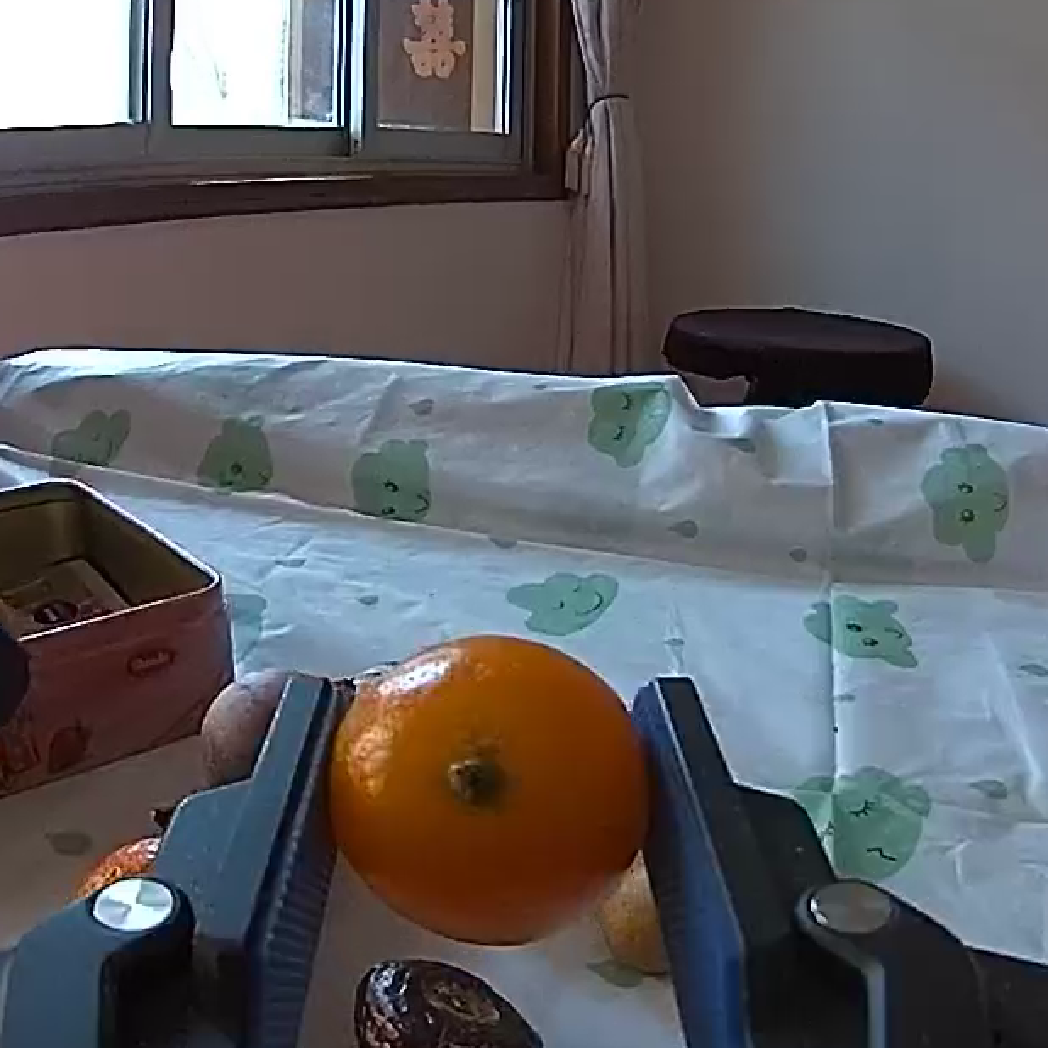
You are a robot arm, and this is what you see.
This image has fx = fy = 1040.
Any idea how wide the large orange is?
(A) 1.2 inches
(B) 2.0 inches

A

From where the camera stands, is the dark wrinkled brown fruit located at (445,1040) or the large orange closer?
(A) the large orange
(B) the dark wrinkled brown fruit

A

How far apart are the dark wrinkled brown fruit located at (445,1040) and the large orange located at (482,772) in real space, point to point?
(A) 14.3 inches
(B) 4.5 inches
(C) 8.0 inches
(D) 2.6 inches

B

